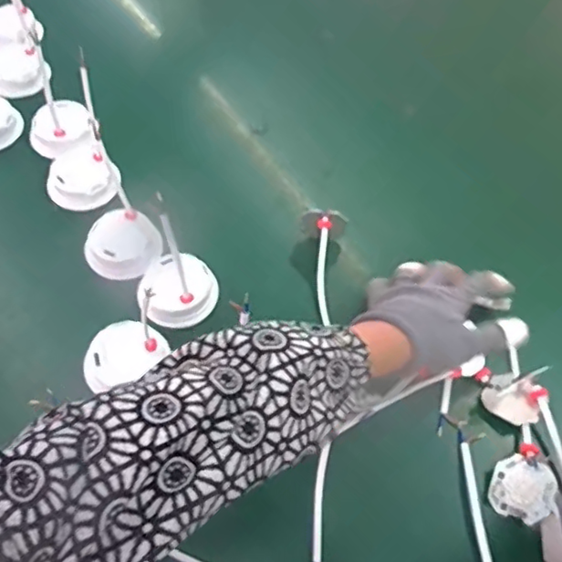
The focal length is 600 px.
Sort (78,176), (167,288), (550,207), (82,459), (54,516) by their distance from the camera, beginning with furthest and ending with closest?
(550,207) > (78,176) > (167,288) > (82,459) > (54,516)

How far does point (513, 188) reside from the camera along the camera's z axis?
786mm

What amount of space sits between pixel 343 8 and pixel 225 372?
2.088 m

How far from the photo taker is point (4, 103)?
642 millimetres

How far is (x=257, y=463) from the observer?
1.034 feet

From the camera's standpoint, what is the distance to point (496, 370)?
537 millimetres

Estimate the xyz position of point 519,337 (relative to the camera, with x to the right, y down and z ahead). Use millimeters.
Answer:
(194, 45, 495)

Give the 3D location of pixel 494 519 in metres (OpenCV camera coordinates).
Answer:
(0.171, 0.191, 0.491)

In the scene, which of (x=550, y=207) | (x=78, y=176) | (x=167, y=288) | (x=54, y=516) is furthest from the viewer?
(x=550, y=207)

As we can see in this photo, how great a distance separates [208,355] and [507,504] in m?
0.278

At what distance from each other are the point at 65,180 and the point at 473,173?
545mm

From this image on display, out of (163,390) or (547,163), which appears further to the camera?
(547,163)

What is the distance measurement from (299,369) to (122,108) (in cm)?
133.2

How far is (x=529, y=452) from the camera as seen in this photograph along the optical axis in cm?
49.3

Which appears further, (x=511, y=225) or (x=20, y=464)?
(x=511, y=225)

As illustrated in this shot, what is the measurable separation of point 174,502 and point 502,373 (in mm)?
352

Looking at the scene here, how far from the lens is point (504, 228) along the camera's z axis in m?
0.788

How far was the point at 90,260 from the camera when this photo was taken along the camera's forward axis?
562mm

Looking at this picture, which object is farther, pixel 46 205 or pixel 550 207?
pixel 550 207

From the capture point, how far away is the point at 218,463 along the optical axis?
0.298 m

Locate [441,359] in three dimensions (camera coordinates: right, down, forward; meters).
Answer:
(0.121, 0.059, 0.459)

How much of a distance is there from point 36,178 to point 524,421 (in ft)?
1.753

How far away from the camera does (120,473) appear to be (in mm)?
272
